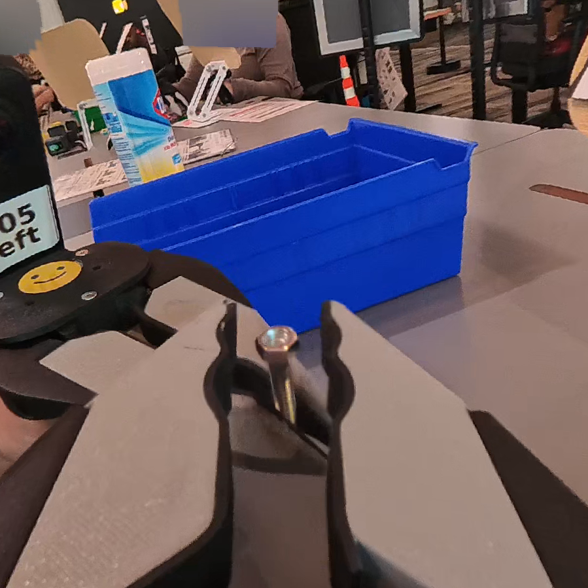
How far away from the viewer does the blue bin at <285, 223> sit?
Looks like 14.2 inches.
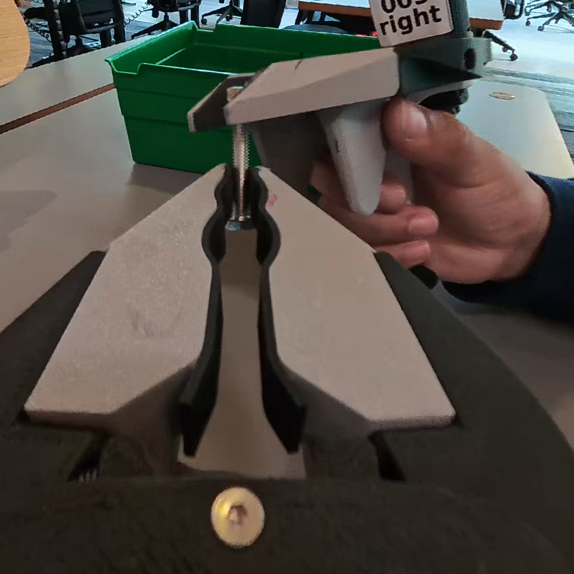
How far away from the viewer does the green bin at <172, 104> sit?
Looks like 13.9 inches.
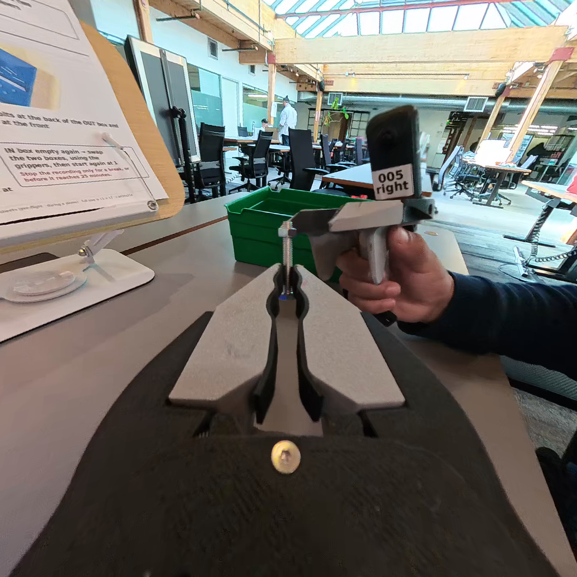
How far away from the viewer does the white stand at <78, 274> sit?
Looks like 14.0 inches.
